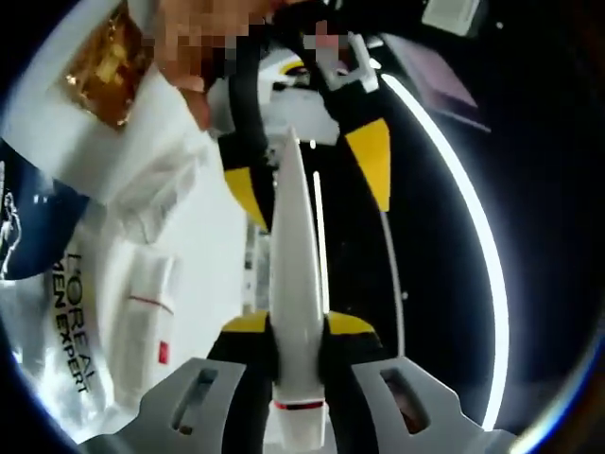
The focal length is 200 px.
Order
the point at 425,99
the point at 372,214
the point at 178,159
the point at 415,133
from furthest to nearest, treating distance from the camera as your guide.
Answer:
the point at 372,214 > the point at 415,133 > the point at 425,99 > the point at 178,159

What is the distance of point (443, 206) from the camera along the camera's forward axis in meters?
2.055

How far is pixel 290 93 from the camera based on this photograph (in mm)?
3742

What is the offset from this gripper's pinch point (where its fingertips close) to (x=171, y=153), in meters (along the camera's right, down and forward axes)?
(-0.131, -0.122, 0.021)

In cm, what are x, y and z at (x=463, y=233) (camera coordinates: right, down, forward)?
(184.8, 8.4, 172.4)

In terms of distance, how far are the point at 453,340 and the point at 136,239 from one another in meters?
2.614

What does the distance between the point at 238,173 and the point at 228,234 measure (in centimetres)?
43.1

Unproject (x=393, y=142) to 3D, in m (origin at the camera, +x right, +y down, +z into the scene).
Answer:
(1.640, -1.472, 3.055)

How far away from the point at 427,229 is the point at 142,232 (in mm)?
2817

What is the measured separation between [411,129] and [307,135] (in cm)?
220.5

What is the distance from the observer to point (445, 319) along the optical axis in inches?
66.65

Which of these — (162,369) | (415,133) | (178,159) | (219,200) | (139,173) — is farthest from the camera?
(415,133)

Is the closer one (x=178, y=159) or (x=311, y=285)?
(x=311, y=285)

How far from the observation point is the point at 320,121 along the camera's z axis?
157.00 inches

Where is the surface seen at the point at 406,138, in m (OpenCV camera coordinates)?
(1.741, -1.444, 2.770)

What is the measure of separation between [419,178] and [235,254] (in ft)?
9.219

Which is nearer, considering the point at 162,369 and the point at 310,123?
the point at 162,369

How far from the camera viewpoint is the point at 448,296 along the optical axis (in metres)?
1.751

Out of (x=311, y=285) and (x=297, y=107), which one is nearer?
(x=311, y=285)

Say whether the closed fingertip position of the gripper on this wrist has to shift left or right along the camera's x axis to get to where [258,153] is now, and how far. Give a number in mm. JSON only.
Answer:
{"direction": "left", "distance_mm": 32}

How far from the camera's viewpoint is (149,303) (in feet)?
0.297

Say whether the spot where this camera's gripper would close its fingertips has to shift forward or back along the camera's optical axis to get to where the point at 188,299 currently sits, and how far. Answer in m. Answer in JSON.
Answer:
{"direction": "forward", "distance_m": 0.080}

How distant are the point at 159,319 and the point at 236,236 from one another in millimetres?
572

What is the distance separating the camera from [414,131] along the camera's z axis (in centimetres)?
256.6

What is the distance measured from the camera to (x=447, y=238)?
1946 mm

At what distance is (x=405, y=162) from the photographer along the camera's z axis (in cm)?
279.7

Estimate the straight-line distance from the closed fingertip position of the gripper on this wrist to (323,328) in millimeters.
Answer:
33
